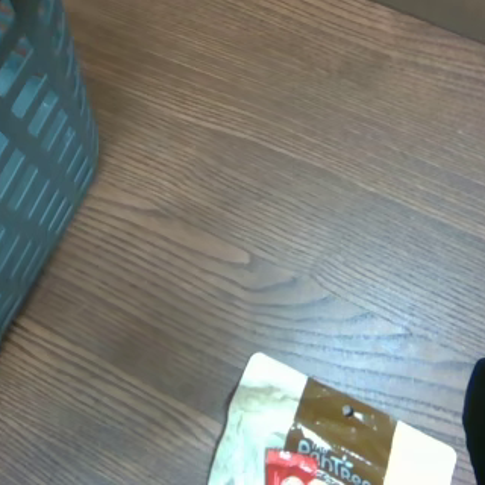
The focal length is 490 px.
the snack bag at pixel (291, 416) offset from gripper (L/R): right: 6.7cm
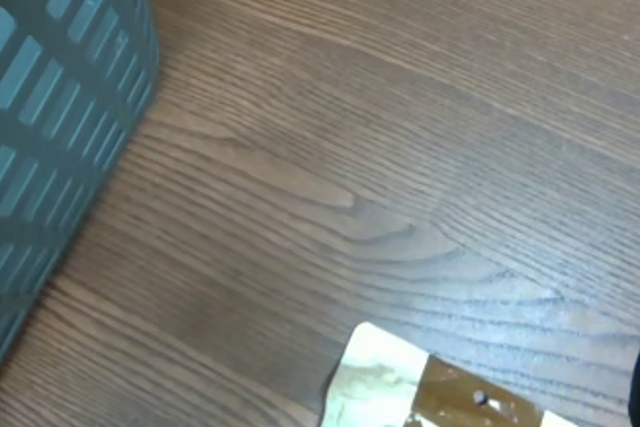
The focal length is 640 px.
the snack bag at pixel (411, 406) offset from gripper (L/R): right: 6.9cm
